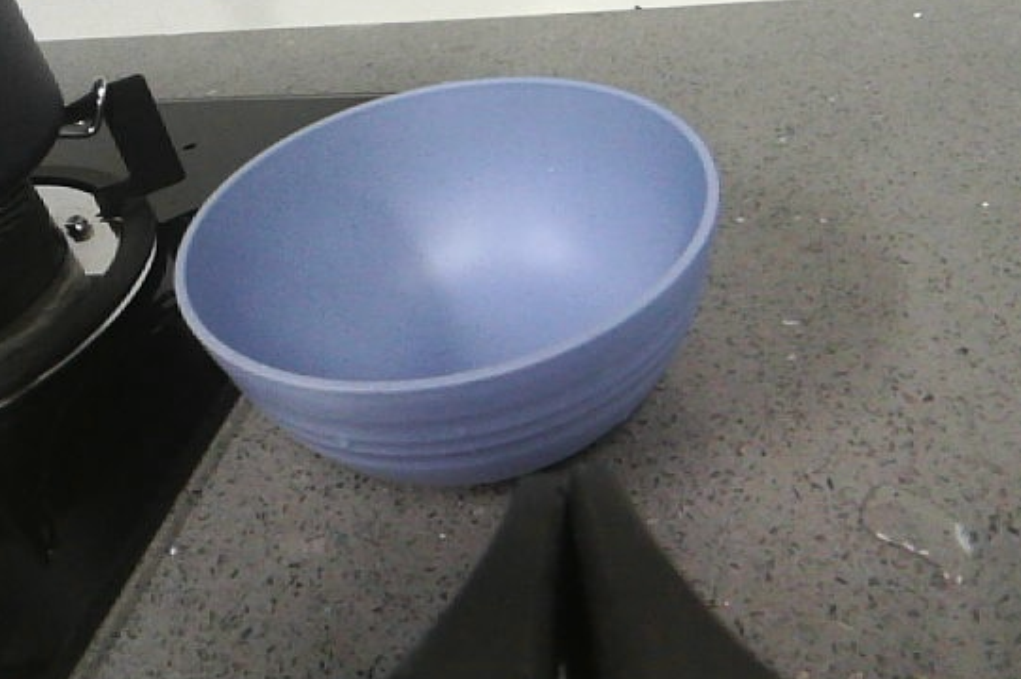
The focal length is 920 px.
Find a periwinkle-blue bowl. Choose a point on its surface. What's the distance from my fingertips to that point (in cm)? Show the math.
Where the fingertips would meet: at (578, 538), depth ≈ 11.7 cm
Periwinkle-blue bowl: at (446, 280), depth ≈ 32.7 cm
Forward = object depth − fingertip depth = 32.7 − 11.7 = 21.0 cm
Right of the fingertips ≈ -4.6 cm
Down from the fingertips ≈ -3.5 cm
Straight-line distance = √(forward² + right² + down²) = √(21.0² + (-4.6)² + (-3.5)²) = 21.8 cm
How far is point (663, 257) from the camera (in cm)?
28.1
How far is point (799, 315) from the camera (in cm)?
31.1
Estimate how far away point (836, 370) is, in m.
0.289
